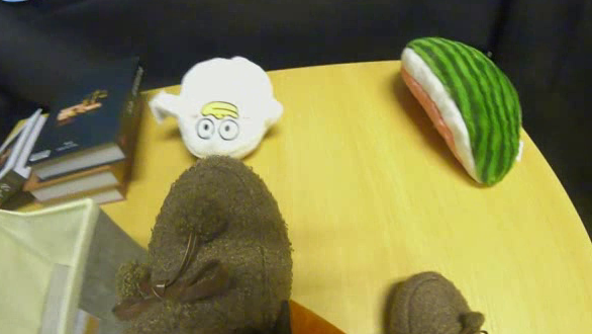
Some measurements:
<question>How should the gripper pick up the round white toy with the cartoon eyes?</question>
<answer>Squeeze its soft body gently.</answer>
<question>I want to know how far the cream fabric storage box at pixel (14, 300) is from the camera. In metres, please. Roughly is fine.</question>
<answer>0.27 m</answer>
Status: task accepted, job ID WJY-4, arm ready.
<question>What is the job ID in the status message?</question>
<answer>WJY-4</answer>
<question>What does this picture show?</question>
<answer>A wooden table holds several soft toys, with some books and a fabric bin at the left side.</answer>
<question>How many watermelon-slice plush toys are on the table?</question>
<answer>There is one watermelon-slice plush toy.</answer>
